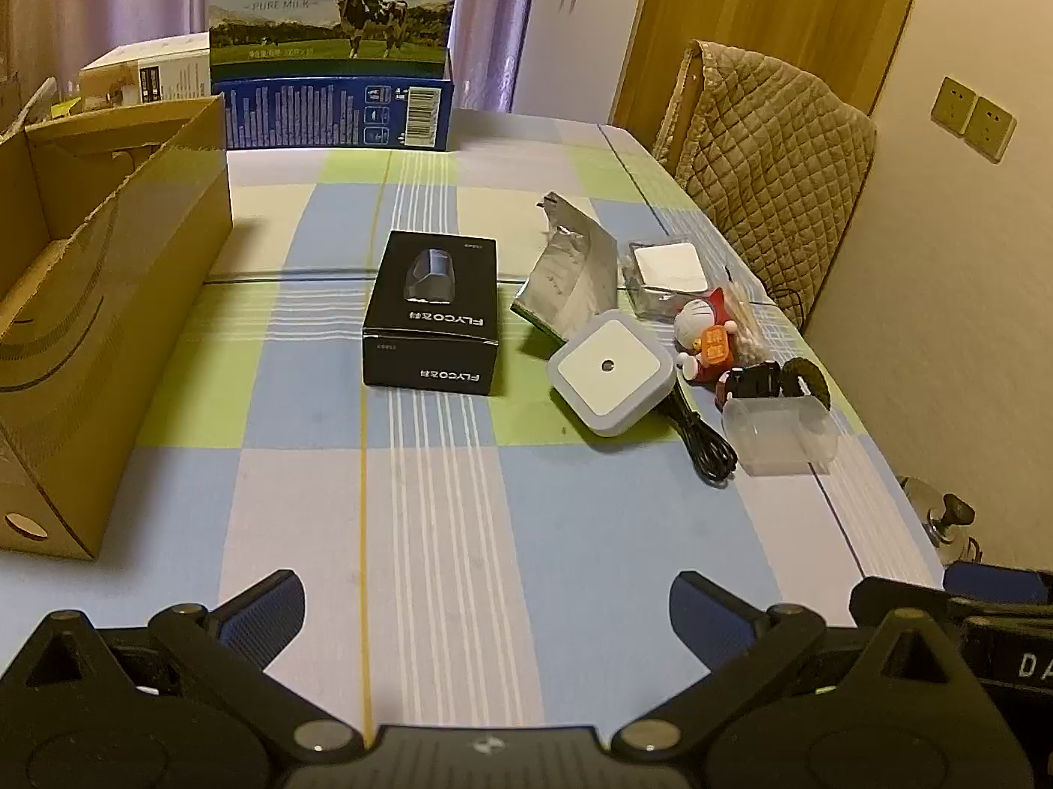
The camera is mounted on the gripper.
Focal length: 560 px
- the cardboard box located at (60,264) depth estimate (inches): 7.1
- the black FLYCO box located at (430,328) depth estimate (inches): 12.3
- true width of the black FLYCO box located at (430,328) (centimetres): 7.7
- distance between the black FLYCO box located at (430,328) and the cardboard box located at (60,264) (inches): 7.9
